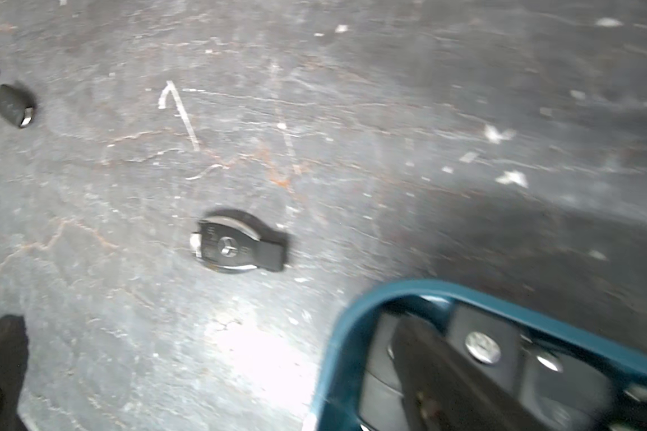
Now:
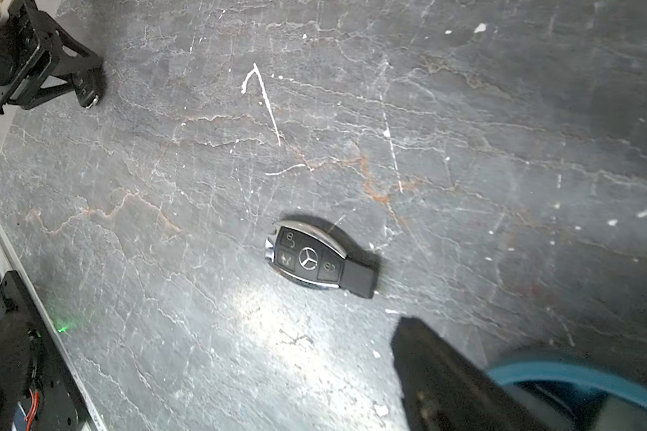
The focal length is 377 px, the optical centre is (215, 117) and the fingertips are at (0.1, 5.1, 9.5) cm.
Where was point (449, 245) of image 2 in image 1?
[338, 212]
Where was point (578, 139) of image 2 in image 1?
[417, 108]
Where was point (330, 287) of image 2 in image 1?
[249, 269]
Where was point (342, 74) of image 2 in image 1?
[242, 80]
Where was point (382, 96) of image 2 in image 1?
[274, 94]
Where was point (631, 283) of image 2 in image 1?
[464, 214]
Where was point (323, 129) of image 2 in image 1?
[231, 130]
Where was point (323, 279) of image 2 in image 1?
[242, 263]
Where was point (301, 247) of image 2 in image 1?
[221, 238]
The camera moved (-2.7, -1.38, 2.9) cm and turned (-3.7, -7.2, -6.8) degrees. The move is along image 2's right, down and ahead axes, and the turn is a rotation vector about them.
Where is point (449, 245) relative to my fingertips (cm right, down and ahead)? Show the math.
In image 1: (338, 212)
Lens distortion: small
Corrected for the turn = (338, 212) rotated by (3.7, 7.2, 6.8) degrees = (379, 208)
Shift in x = 379 - 449 = -70 px
Pixels from centre = 379 - 215 = 164 px
Depth = (focal length * move right - pixels from centre * move ahead) / shift = (377 * (-2.7) - 164 * 2.9) / (-70) = (-1017.9 - 475.6) / (-70) = -1493.5 / (-70) = 21.3 cm
Right of the camera: about 13.3 cm
Down from the camera: about 6.8 cm
Offset = (right, down, depth) - fingertips = (13.3, 6.8, 21.3) - (0.1, 5.1, 9.5) = (13.2, 1.7, 11.8) cm
Between the fingers? no
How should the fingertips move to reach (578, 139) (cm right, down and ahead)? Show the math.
In image 1: (417, 108)
Lens distortion: small
Corrected for the turn = (417, 108) rotated by (3.7, 7.2, 6.8) degrees = (484, 111)
Shift in x = 484 - 578 = -94 px
Pixels from centre = 484 - 215 = 269 px
Depth = (focal length * move right - pixels from centre * move ahead) / shift = (377 * (-2.7) - 269 * 2.9) / (-94) = (-1017.9 - 780.1) / (-94) = -1798 / (-94) = 19.1 cm
Right of the camera = (x - centre x) * depth / focal length = (578 - 215) * 19.1 / 377 = 18.4 cm
Down from the camera = (y - centre y) * depth / focal length = (139 - 117) * 19.1 / 377 = 1.1 cm
Offset = (right, down, depth) - fingertips = (18.4, 1.1, 19.1) - (0.1, 5.1, 9.5) = (18.3, -4.0, 9.6) cm
Between the fingers? no
